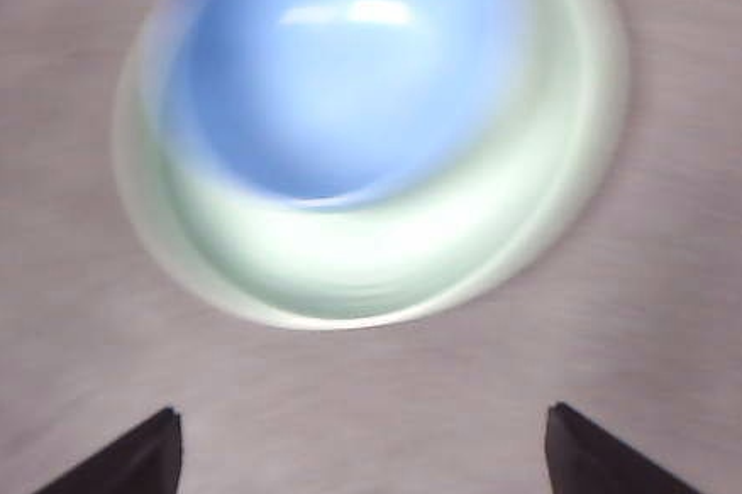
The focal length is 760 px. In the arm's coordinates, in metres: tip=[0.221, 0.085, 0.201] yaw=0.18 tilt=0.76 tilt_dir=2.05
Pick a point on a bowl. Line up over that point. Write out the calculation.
Bowl: pixel (339, 38)
Spot straight below the gripper: (486, 488)
Offset right in the picture ≈ -0.054 m
Offset up in the picture ≈ 0.192 m
Picture right, in the arm's axes = (cos(yaw), sin(yaw)) = (cos(0.18), sin(0.18)) = (0.984, 0.179)
Picture up, in the arm's axes = (-sin(yaw), cos(yaw)) = (-0.179, 0.984)
Move = offset right × picture right + offset up × picture up = -0.054 × (0.984, 0.179) + 0.192 × (-0.179, 0.984) = (-0.088, 0.179) m
Target = tip + move = (0.221, 0.085) + (-0.088, 0.179) = (0.133, 0.264) m
Distance to move = √((-0.088)² + 0.179²) = 0.199 m
Lined up to begin with (within 0.02 m)? 0.199 ≥ 0.02, so no
